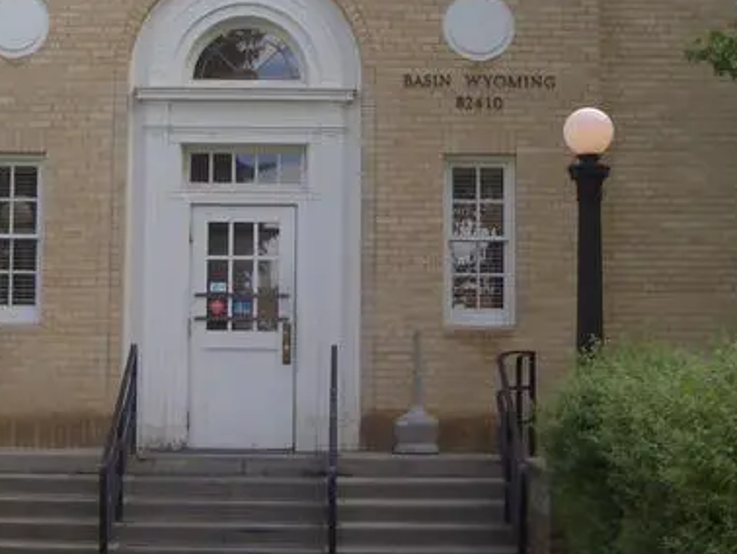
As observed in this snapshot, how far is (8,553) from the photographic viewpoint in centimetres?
1048

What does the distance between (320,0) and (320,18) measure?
0.16 m

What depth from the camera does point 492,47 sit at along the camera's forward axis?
13.3 m

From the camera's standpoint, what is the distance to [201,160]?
13.5 meters

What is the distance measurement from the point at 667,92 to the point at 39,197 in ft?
18.4

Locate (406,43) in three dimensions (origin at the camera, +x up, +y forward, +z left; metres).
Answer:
(2.04, 13.27, -0.33)

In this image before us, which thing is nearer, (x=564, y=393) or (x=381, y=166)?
(x=564, y=393)

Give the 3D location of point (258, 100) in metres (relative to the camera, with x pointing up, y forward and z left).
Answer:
(1.55, 13.27, 0.97)

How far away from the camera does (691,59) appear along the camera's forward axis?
38.0 ft

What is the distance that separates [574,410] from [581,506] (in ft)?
1.78

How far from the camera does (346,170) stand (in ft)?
43.6

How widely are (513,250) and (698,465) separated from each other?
23.5ft

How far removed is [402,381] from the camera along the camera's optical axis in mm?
13049

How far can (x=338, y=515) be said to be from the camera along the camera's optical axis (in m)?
11.0

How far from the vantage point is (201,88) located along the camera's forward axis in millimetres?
13201

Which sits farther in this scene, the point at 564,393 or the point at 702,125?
the point at 702,125

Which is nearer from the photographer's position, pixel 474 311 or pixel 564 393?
pixel 564 393

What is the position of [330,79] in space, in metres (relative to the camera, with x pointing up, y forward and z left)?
(1.74, 13.31, 0.33)

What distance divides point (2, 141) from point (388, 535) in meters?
5.00

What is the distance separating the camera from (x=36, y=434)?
12911 mm

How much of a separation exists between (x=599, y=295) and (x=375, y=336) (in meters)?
2.72
